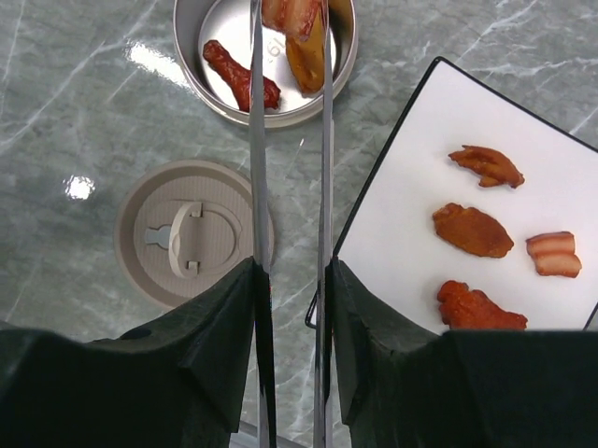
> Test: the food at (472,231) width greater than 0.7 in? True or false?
true
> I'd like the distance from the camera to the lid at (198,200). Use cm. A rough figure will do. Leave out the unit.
27
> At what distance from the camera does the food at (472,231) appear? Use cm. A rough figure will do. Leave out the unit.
27
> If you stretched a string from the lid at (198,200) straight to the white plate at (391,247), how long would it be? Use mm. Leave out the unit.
147
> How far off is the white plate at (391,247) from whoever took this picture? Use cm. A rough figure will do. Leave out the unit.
28
